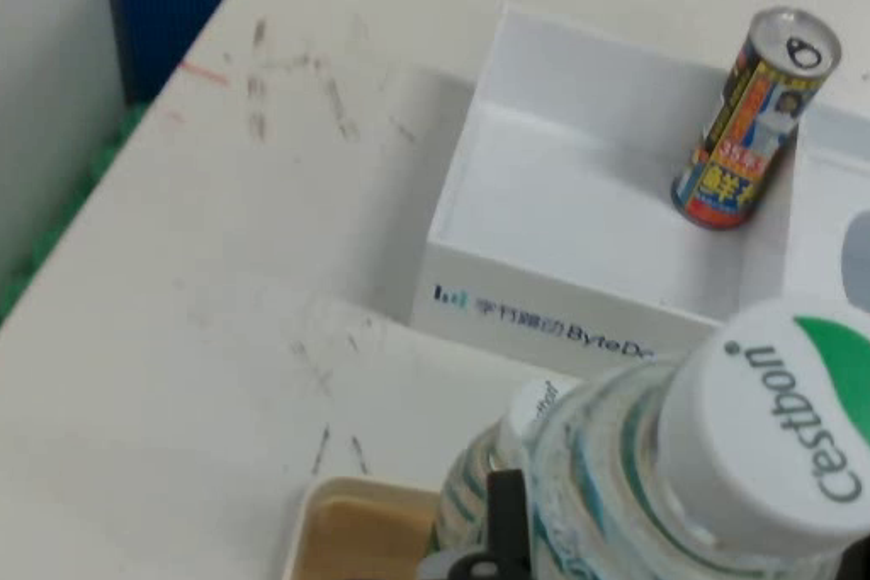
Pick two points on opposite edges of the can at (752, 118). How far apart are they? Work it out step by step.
Actual size ~ 4.5 cm
Edge pixels: (719, 102), (789, 137)
Apparent size = sqrt((789 - 719)**2 + (137 - 102)**2) = 78 px
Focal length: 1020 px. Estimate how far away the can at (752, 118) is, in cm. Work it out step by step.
Depth = focal length * actual size / apparent size = 1020 * 4.5 / 78 = 58.8 cm
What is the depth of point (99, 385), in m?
0.54
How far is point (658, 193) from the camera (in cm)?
68.2
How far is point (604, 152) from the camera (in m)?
0.69
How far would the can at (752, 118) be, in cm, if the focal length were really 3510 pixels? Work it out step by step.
Depth = focal length * actual size / apparent size = 3510 * 4.5 / 78 = 202.5 cm
